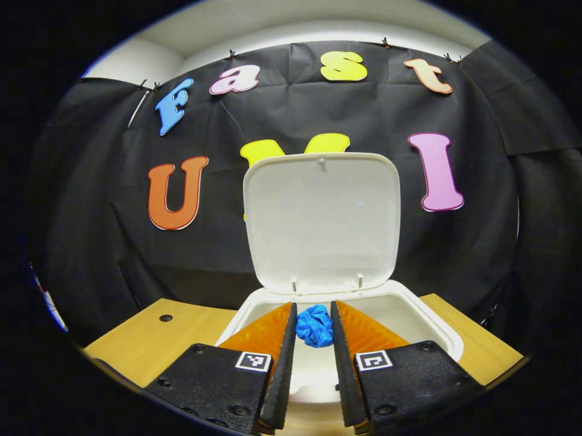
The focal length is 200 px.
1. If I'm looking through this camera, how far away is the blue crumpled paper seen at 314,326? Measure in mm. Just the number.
115
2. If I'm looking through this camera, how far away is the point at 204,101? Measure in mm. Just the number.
612
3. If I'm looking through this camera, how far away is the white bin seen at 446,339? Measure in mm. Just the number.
86
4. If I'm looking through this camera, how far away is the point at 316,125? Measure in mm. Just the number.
565
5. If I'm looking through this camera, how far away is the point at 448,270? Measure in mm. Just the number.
486
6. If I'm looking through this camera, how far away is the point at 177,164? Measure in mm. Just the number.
613
